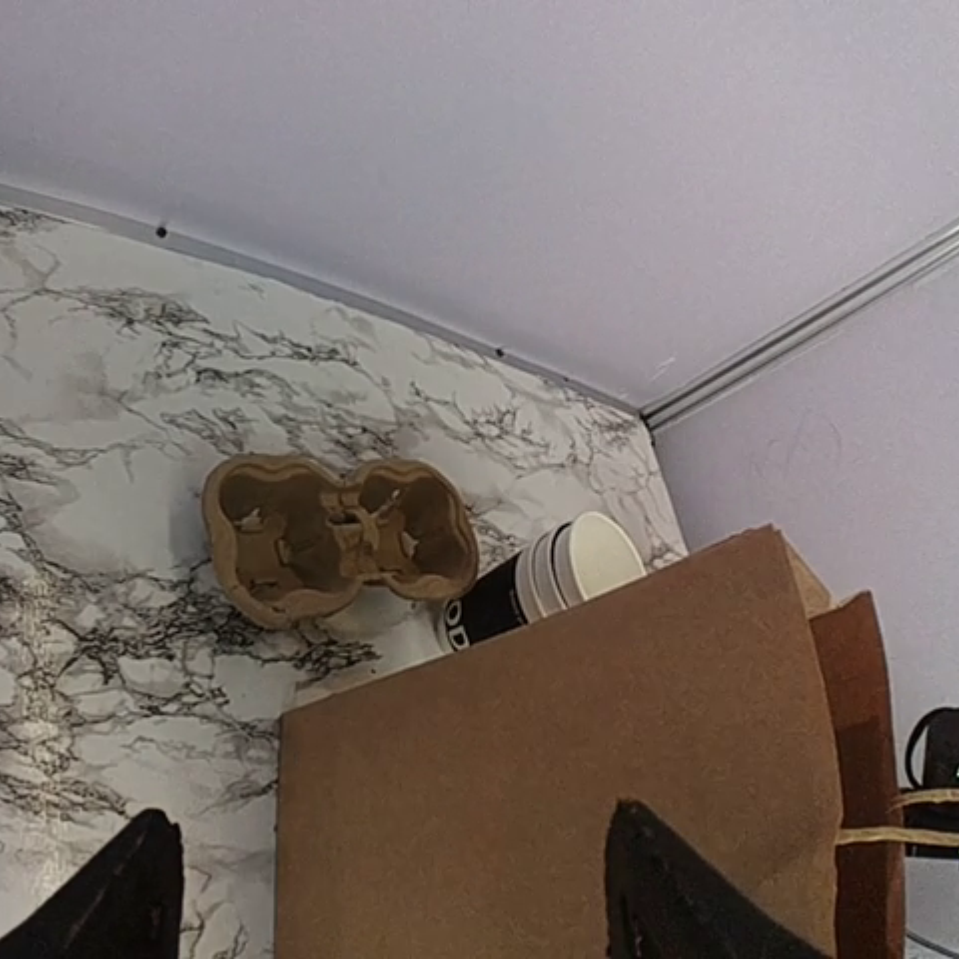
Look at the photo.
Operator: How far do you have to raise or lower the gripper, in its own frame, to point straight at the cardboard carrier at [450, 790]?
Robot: down by 0.132 m
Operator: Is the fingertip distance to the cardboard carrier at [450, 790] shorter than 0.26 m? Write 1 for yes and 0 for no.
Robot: 1
